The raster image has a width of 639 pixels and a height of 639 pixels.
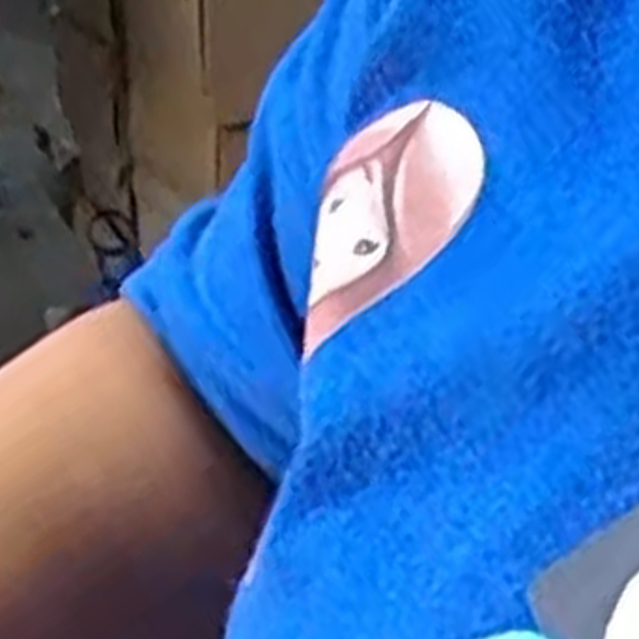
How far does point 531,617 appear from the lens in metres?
0.165

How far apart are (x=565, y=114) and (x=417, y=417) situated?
4.9 cm

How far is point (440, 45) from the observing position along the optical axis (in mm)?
224

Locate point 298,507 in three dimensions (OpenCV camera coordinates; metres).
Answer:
(-0.003, 0.025, 0.195)

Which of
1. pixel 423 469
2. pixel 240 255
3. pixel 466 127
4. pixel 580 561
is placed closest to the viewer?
pixel 580 561

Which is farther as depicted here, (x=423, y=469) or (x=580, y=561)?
(x=423, y=469)

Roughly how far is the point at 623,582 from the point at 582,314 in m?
0.037

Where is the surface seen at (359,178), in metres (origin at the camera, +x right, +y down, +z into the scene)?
(0.006, -0.022, 0.224)

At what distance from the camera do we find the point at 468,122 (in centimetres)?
21.9

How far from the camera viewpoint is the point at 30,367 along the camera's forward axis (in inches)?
13.68

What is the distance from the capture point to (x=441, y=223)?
20.9 cm

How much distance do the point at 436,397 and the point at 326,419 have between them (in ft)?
0.051

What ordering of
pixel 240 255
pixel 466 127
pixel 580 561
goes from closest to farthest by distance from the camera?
pixel 580 561 → pixel 466 127 → pixel 240 255

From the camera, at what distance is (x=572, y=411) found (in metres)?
0.178

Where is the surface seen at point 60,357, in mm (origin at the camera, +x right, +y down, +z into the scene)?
(-63, 9, 352)

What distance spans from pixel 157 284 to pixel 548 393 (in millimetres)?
185

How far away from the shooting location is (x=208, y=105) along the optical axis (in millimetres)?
1128

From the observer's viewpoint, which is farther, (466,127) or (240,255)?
(240,255)

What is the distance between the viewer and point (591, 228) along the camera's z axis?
192mm

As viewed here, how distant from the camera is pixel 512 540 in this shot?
172mm

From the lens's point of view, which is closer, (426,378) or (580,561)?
(580,561)

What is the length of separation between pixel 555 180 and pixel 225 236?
0.457 ft

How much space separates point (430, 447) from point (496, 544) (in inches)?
0.72
